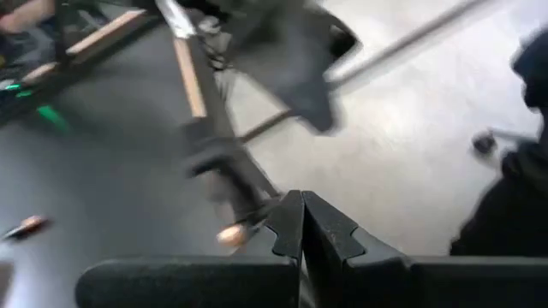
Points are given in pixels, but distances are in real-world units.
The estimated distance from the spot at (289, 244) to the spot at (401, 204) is 0.98 metres.
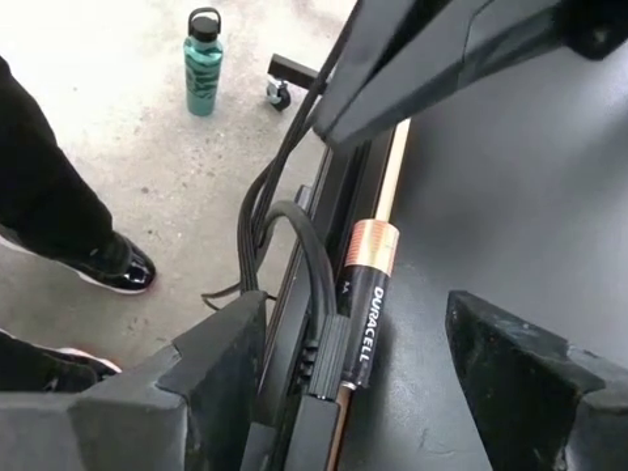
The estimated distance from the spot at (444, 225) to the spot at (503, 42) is 0.09 metres.
